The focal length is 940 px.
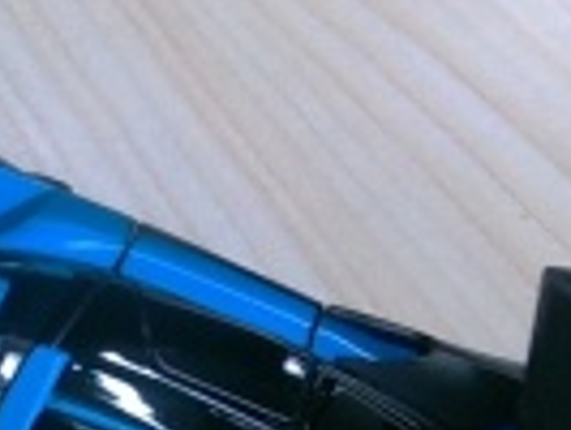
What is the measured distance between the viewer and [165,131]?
0.518ft

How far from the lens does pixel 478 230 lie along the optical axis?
16.0cm

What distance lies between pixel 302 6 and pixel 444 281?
0.061 m

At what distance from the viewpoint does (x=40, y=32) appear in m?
0.165

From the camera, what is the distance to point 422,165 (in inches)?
6.52

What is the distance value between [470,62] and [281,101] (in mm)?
37

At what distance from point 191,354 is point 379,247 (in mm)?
58

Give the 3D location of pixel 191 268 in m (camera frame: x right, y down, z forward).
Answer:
(-0.012, 0.006, 0.112)

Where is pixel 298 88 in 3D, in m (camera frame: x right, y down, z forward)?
(0.001, -0.022, 0.170)

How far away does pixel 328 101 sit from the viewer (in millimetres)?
170

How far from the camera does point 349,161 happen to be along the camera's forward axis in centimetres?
16.3

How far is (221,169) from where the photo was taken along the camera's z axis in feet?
0.510

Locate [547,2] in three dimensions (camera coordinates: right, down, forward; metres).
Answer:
(0.048, -0.040, 0.197)

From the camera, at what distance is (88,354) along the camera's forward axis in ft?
0.322

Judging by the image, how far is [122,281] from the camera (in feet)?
0.353
